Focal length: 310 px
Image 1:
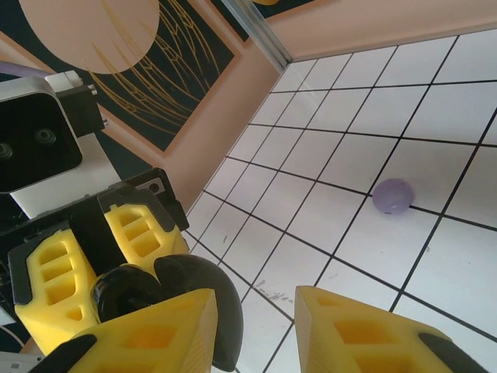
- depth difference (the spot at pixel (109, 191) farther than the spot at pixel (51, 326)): 6.1 centimetres
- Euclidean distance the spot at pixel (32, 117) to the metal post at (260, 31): 76.1 centimetres
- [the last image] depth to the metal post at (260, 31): 78.5 centimetres
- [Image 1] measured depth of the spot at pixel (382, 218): 39.7 centimetres
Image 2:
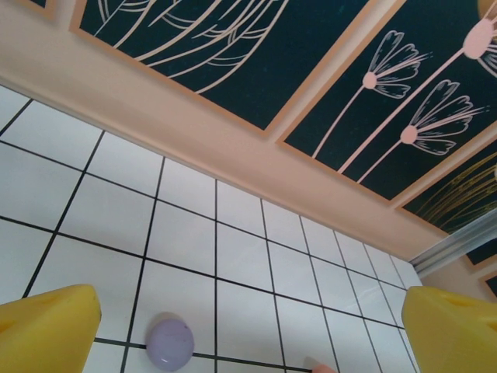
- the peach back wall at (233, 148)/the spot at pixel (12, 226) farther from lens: The peach back wall at (233, 148)
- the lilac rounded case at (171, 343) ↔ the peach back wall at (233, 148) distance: 34.4 centimetres
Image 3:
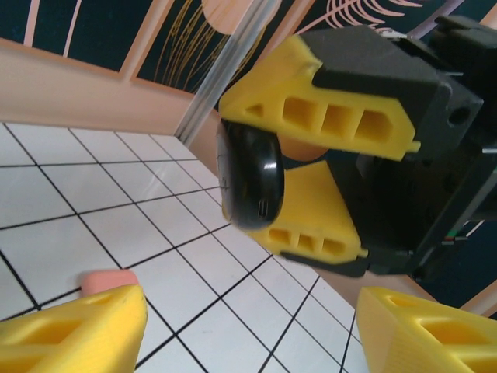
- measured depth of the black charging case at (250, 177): 9.9 centimetres
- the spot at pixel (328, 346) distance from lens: 49.4 centimetres
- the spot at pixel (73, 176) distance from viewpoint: 45.3 centimetres
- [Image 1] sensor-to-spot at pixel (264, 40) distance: 80.1 centimetres
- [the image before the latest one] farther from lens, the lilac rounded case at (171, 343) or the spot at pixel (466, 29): The spot at pixel (466, 29)
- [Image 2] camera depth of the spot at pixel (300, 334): 43.7 centimetres
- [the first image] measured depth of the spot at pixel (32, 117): 13.4 centimetres
